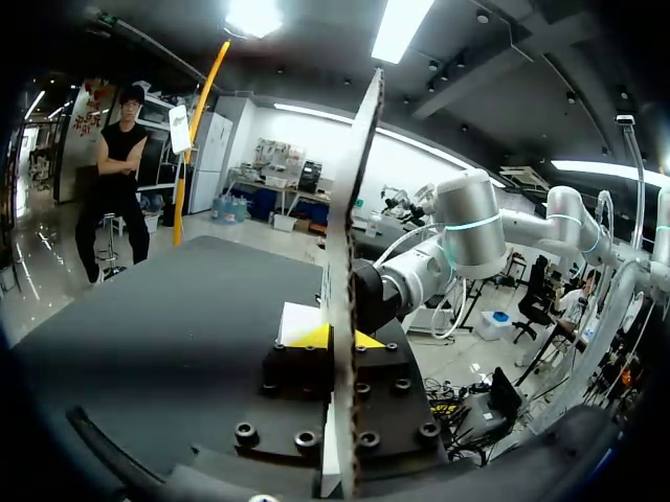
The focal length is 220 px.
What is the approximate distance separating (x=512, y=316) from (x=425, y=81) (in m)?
4.309

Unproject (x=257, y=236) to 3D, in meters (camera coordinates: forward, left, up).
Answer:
(3.355, 1.267, 0.139)

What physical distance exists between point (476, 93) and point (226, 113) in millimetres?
5004

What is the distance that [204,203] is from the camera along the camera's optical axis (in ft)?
12.260

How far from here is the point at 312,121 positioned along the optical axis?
453.5 cm

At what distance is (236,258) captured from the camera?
61.6cm

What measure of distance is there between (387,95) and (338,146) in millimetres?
1635

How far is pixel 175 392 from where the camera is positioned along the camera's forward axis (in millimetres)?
175

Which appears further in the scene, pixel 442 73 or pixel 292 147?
pixel 292 147

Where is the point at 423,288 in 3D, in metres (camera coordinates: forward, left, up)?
(0.329, -0.138, -0.068)

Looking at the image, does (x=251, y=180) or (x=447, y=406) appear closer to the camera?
(x=447, y=406)

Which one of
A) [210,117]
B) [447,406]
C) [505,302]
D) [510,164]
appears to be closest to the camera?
[447,406]

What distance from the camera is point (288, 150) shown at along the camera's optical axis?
4.655m

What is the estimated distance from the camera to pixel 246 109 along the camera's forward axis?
398.9 centimetres

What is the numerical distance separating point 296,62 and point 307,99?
0.951 m

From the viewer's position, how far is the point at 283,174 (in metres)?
4.741

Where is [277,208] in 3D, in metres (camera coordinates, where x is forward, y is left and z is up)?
(4.483, 1.235, 0.776)

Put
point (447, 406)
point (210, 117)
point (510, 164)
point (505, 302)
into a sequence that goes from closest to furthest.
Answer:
point (447, 406)
point (210, 117)
point (505, 302)
point (510, 164)

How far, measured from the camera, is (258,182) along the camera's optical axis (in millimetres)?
4253

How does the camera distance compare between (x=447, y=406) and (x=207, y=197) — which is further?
(x=207, y=197)

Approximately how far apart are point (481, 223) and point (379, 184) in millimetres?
4739

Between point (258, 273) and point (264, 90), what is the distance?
497.3cm

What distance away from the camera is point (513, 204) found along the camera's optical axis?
486.9 cm
